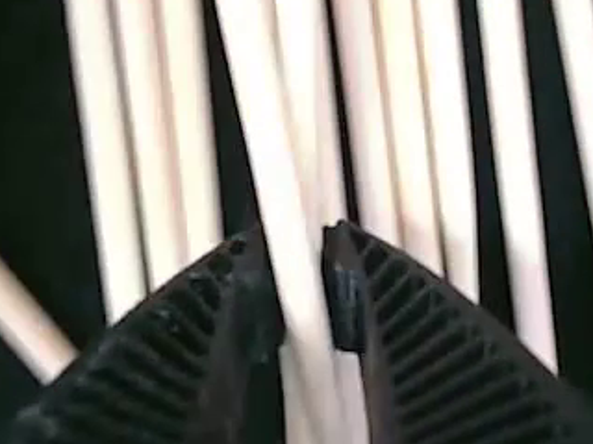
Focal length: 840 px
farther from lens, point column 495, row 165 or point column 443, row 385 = Point column 495, row 165
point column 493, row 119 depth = 126 mm
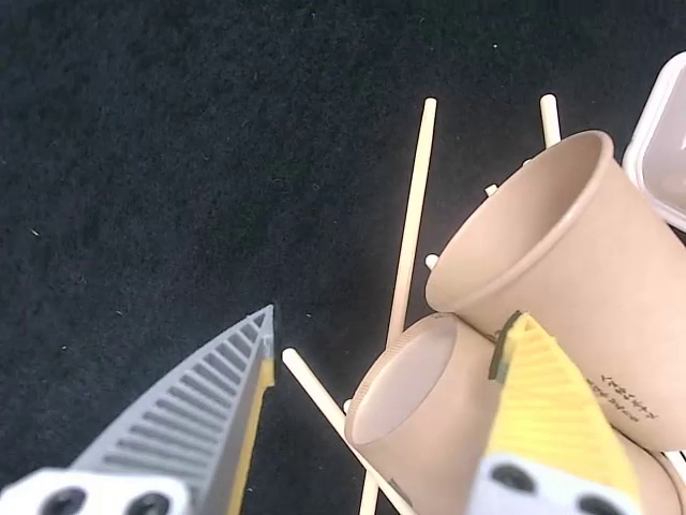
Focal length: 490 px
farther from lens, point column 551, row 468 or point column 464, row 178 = Point column 464, row 178
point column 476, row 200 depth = 199 mm
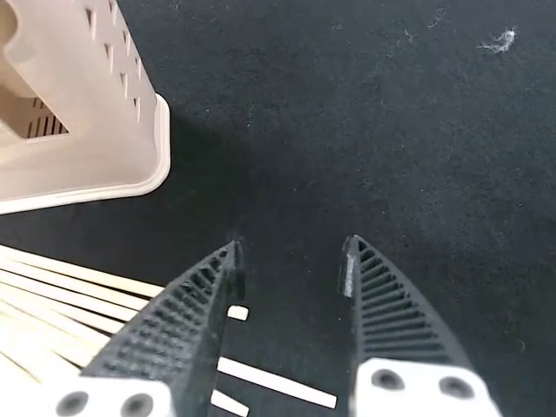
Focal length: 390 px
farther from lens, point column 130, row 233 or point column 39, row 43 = Point column 130, row 233
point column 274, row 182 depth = 216 mm
